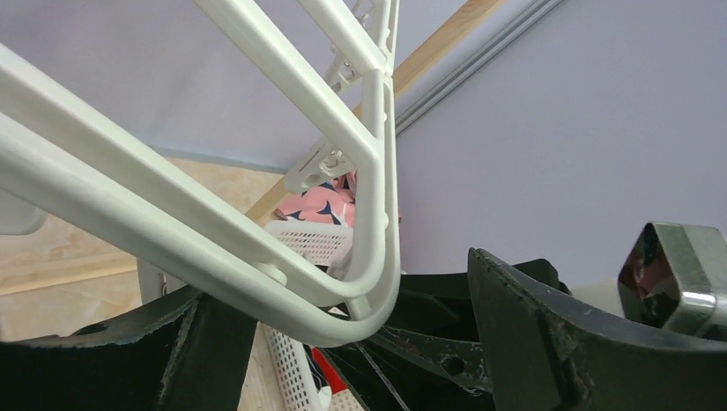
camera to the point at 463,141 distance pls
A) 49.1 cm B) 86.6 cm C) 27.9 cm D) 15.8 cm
B)
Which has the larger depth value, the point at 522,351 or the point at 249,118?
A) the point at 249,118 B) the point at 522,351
A)
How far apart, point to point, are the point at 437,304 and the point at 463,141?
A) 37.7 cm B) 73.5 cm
B)
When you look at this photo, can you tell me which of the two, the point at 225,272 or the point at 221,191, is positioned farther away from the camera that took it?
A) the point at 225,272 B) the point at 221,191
B)
